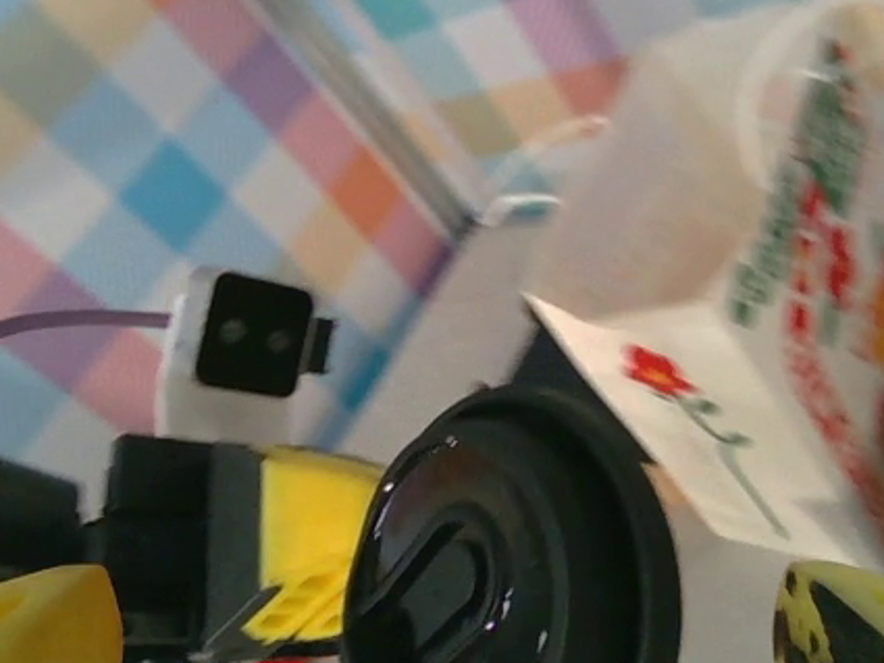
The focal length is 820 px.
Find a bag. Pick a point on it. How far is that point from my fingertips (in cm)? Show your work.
Where the fingertips would meet: at (444, 605), depth ~ 9.3 cm
Bag: at (729, 273), depth ~ 35.1 cm
Ahead = object depth - fingertip depth = 35.1 - 9.3 = 25.8 cm
Right of the fingertips ~ 12.7 cm
Down from the fingertips ~ -4.6 cm
Straight-line distance = sqrt(ahead**2 + right**2 + down**2) = sqrt(25.8**2 + 12.7**2 + (-4.6)**2) = 29.1 cm
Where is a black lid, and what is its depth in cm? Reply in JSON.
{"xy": [512, 605], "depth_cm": 15.7}
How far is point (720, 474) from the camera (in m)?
0.477
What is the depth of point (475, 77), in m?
0.869
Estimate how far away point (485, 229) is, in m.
1.027
